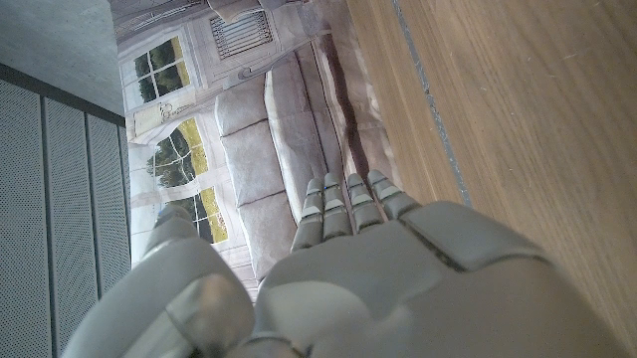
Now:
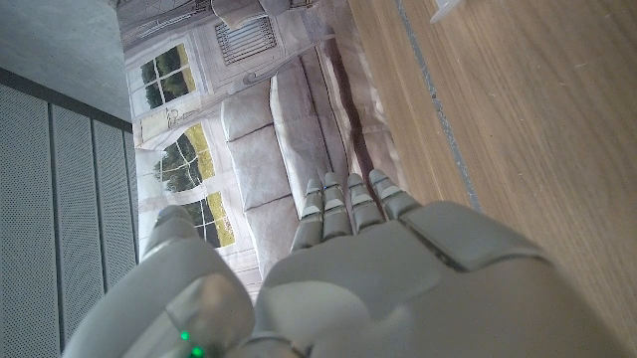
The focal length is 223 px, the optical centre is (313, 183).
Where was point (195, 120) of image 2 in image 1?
[189, 115]
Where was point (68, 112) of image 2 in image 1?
[61, 106]
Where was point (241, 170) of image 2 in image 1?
[235, 166]
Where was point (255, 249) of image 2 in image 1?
[248, 245]
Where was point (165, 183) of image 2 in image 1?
[158, 178]
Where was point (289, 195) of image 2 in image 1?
[282, 191]
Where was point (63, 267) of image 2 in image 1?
[55, 262]
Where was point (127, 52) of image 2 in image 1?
[121, 44]
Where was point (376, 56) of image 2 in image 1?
[372, 52]
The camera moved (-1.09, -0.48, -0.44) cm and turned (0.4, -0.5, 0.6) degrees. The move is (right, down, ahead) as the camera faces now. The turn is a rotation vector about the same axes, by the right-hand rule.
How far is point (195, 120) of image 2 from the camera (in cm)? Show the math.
In image 1: (189, 115)
Lens distortion: small
Without the rotation = (189, 115) rotated by (-0.4, 0.5, -0.6) degrees = (191, 118)
Parallax in x = 191 - 195 = -4 px, too small to triangulate
Depth ≈ 66.3 cm
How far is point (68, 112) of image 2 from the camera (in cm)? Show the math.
In image 1: (61, 106)
Lens distortion: small
Without the rotation = (61, 106) rotated by (-0.4, 0.5, -0.6) degrees = (65, 111)
Parallax in x = 65 - 68 = -3 px, too small to triangulate
Depth ≈ 127.1 cm
